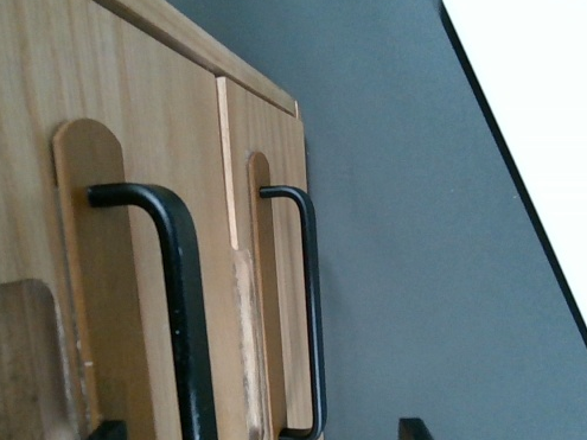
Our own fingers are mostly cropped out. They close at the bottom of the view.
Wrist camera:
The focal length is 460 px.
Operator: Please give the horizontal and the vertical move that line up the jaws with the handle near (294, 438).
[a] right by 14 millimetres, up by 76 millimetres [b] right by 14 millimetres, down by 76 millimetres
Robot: b
